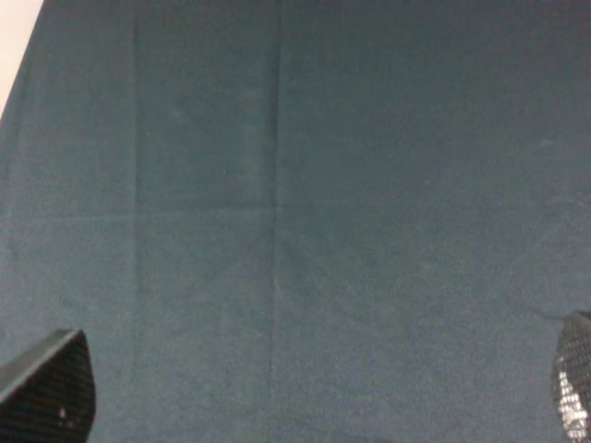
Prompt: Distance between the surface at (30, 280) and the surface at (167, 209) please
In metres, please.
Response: 0.100m.

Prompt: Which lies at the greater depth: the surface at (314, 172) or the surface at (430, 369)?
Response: The surface at (314, 172).

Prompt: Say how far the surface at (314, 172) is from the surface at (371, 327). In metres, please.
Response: 0.123m.

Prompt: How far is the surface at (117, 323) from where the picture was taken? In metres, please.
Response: 0.358m.

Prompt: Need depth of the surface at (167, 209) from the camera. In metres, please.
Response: 0.398m.

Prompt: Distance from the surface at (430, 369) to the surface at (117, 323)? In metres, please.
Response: 0.197m.

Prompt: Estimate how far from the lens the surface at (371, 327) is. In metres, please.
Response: 0.353m.

